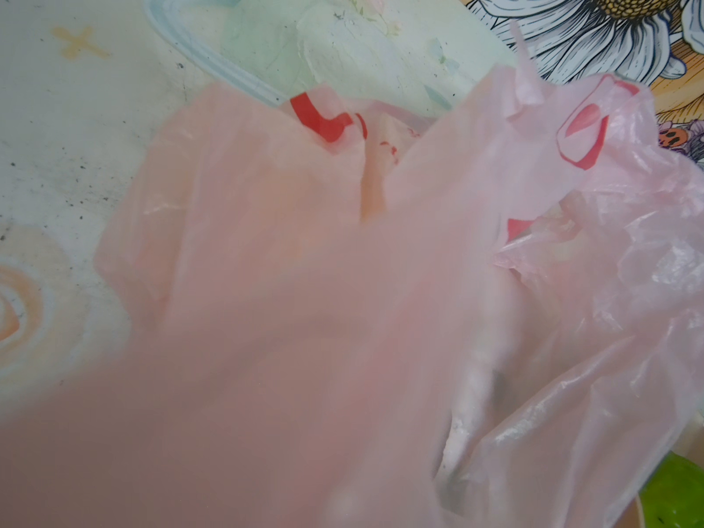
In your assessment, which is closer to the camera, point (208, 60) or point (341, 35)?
point (208, 60)

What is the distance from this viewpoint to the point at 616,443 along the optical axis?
0.175 metres

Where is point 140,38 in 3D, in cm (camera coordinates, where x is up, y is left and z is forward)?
(12.3, 12.4, 16.4)

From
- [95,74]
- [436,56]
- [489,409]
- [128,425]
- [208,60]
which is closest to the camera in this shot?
[128,425]

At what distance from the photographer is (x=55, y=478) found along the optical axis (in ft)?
0.358

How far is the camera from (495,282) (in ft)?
0.869

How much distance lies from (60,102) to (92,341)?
111 millimetres

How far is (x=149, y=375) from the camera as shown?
12.9 cm

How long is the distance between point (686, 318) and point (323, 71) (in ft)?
0.934

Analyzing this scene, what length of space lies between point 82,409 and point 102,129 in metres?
0.123

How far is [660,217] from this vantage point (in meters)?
0.186

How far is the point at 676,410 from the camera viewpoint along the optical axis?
0.589 ft

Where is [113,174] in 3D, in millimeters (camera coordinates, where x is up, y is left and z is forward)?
(42, 119, 141)

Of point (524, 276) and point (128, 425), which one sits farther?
point (524, 276)

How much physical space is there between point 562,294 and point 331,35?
0.273m

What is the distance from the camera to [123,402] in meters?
0.123

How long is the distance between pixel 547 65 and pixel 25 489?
634 millimetres

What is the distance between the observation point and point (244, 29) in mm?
202

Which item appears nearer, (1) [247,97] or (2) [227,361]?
(2) [227,361]

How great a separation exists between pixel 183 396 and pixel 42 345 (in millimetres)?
57

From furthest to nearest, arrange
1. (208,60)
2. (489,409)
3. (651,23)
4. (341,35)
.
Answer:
(651,23)
(341,35)
(489,409)
(208,60)

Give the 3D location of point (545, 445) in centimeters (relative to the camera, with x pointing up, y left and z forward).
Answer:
(-10.5, -12.0, 19.3)

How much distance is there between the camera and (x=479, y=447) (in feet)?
0.681
